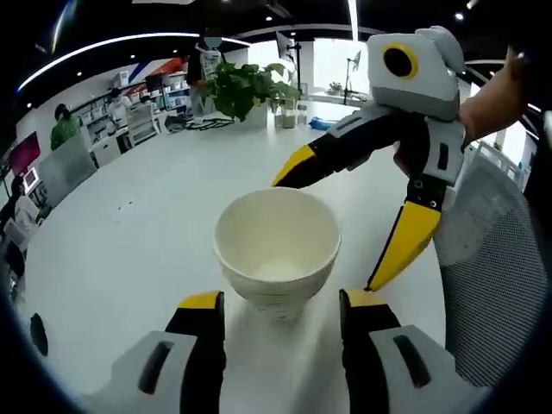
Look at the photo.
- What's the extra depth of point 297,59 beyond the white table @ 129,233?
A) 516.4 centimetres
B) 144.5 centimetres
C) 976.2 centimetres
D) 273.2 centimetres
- B
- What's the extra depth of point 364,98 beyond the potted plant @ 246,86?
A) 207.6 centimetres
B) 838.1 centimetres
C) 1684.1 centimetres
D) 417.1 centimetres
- A
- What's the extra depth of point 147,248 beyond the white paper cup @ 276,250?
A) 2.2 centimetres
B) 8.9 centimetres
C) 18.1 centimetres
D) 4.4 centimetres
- B
